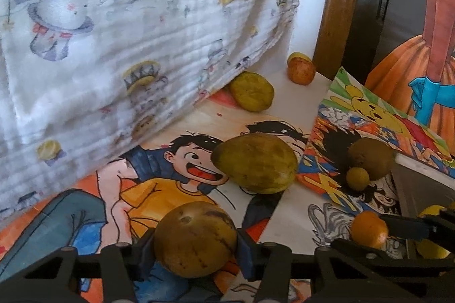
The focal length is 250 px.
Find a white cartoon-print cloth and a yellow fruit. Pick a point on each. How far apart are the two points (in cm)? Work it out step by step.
White cartoon-print cloth: at (63, 52), depth ≈ 10.8 cm
Yellow fruit: at (196, 236), depth ≈ 12.5 cm
Offset in the image plane ≈ 11.9 cm
Depth offset = 12.5 − 10.8 = 1.7 cm
Distance = √(offset in the image plane² + depth offset²) = √(11.9² + 1.7²) = 12.0 cm
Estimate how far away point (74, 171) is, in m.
0.158
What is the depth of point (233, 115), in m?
0.329
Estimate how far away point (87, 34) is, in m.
0.113
